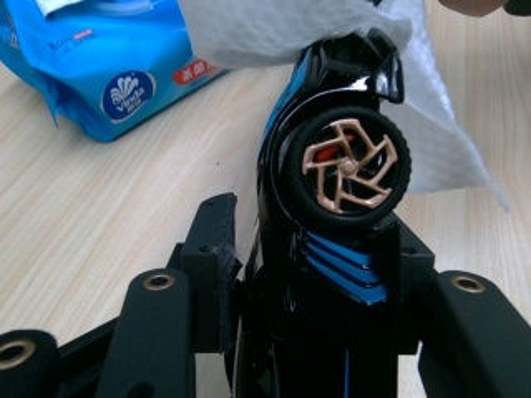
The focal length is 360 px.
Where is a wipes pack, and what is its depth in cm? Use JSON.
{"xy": [98, 67], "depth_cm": 20.3}
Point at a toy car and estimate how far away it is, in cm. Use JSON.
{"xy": [331, 206], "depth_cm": 7.9}
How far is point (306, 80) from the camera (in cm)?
8.3
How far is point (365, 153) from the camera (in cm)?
8.0
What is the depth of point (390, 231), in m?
0.08
